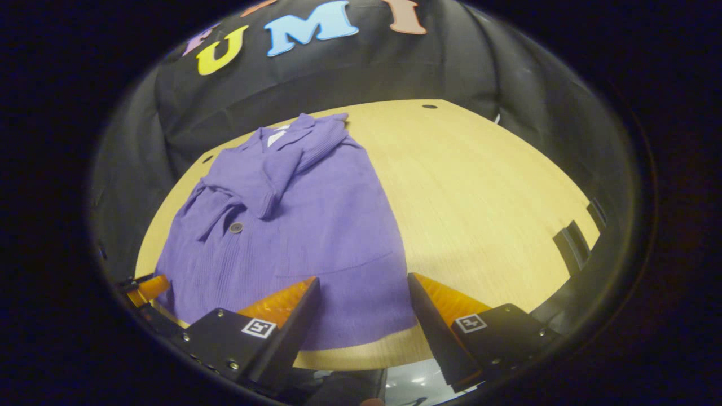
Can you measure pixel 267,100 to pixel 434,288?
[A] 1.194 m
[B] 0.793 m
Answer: B
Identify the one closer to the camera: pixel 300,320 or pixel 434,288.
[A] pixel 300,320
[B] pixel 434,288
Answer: A
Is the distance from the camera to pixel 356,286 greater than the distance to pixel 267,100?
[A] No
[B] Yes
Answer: A
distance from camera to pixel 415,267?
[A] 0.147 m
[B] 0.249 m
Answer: A
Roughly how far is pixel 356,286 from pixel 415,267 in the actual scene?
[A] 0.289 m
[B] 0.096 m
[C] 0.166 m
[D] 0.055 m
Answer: D
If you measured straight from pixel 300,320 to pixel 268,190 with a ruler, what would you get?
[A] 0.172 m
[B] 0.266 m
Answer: A
